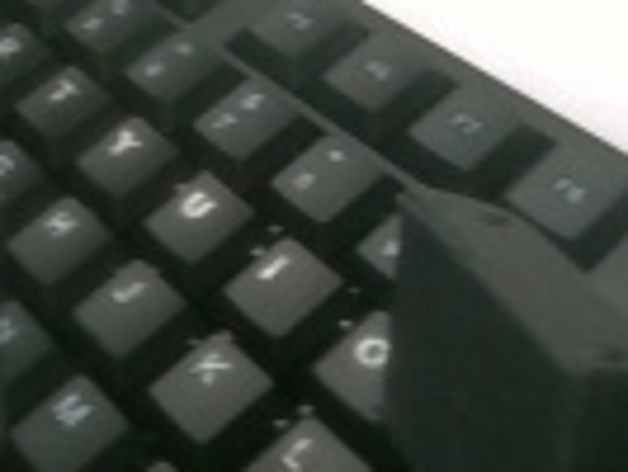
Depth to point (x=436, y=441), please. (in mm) 96 mm
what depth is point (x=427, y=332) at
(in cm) 9.7 cm
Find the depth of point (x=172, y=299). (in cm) 15.8 cm
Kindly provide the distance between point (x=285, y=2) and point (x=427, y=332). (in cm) 11.0 cm
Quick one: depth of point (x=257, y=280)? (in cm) 15.9 cm
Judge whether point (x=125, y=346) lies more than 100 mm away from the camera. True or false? true
